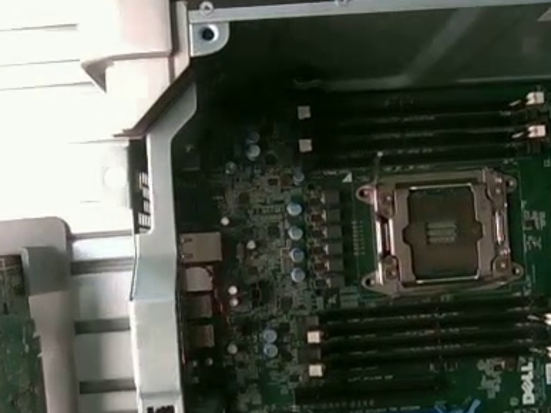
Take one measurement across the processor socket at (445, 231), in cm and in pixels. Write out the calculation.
True span: about 8.4 cm
Edges: (375, 237), (507, 226)
Span in pixels = sqrt((507 - 375)^2 + (237 - 226)^2) = 132 px
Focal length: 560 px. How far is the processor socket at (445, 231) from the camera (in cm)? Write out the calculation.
Depth = focal length * true span / span in pixels = 560 * 8.4 / 132 = 35.6 cm
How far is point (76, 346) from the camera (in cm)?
37.1
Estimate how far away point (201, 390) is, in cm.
33.7
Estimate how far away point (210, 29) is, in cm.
20.8
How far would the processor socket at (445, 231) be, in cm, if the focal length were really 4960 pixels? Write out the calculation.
Depth = focal length * true span / span in pixels = 4960 * 8.4 / 132 = 315.6 cm
